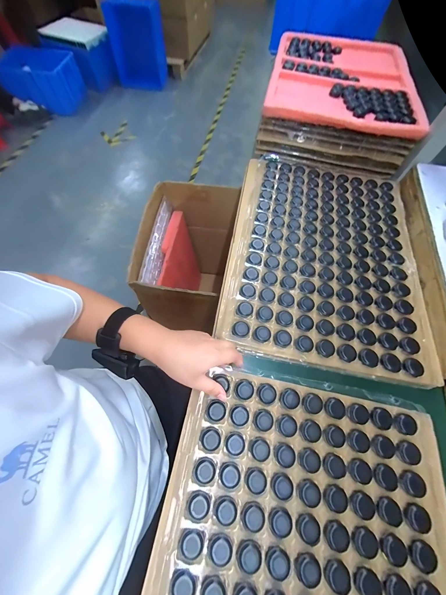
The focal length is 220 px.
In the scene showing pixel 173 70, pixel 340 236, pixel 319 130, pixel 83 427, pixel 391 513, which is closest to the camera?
pixel 83 427

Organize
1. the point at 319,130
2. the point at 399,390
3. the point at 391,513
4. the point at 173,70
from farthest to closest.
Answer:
the point at 173,70, the point at 319,130, the point at 399,390, the point at 391,513

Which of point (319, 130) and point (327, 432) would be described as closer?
point (327, 432)

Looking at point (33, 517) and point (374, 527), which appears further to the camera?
point (374, 527)

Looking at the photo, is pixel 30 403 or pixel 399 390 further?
pixel 399 390

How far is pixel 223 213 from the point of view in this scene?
2.793 feet

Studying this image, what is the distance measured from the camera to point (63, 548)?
0.169 metres

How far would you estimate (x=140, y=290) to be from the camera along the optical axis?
61.9 centimetres

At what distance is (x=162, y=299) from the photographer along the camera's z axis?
65.0cm

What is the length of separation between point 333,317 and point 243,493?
305 mm

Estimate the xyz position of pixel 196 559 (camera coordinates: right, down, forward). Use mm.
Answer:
(-33, 319, 273)

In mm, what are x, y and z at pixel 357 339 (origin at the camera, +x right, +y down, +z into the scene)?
(235, 74, 391)

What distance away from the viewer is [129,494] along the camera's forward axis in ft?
0.738

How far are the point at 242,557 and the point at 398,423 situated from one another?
11.25 inches

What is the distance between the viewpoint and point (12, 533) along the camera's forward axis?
14.6 centimetres

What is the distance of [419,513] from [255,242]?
480 mm

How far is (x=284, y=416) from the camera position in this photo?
34.7 cm

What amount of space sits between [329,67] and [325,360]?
0.808 m

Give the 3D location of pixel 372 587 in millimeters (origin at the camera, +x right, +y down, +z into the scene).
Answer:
(181, 350, 272)

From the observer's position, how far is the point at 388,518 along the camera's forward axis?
30.1cm

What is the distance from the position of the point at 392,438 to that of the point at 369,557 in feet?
0.480

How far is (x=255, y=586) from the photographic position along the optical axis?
0.872 feet

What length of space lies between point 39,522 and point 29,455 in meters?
0.048
